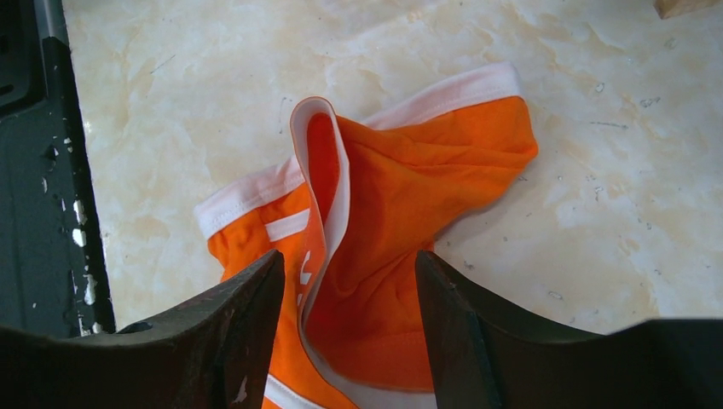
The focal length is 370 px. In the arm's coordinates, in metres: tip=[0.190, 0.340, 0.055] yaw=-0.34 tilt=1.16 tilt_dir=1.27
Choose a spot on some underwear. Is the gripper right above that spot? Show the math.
Underwear: at (349, 208)
Where the gripper would land: (353, 260)
Offset right in the picture: about 0.000 m
Offset up in the picture: about 0.017 m
Picture right, in the arm's axes = (cos(yaw), sin(yaw)) = (cos(-0.34), sin(-0.34)) = (0.943, -0.333)
Picture up, in the arm's axes = (-sin(yaw), cos(yaw)) = (0.333, 0.943)
Move = offset right * picture right + offset up * picture up = 0.000 * (0.943, -0.333) + 0.017 * (0.333, 0.943) = (0.006, 0.016) m
Goal = tip + move = (0.190, 0.340) + (0.006, 0.016) = (0.196, 0.356) m
Length of the move = sqrt(0.006^2 + 0.016^2) = 0.017 m
Lined up (within 0.02 m)? 0.017 < 0.02, so yes
